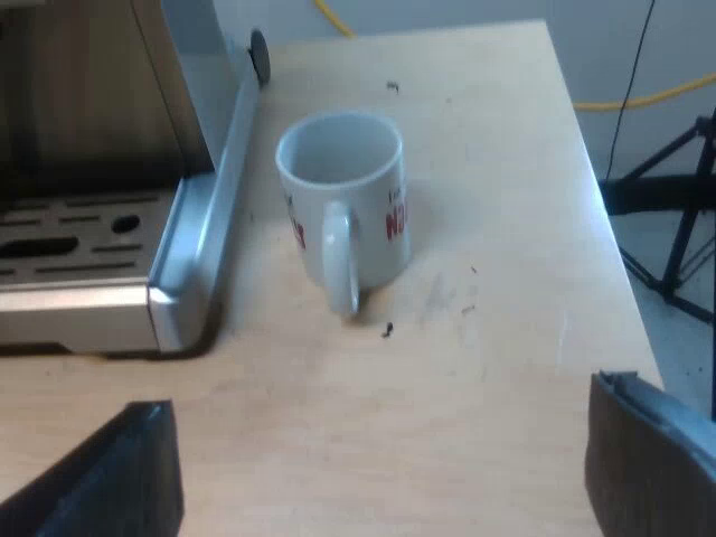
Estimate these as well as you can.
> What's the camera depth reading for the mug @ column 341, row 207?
415 mm
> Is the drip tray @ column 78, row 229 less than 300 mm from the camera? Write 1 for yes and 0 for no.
0
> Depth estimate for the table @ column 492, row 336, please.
443 mm
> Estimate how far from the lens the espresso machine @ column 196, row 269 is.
440 mm
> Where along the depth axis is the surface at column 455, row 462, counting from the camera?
384 mm
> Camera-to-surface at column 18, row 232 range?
468 mm
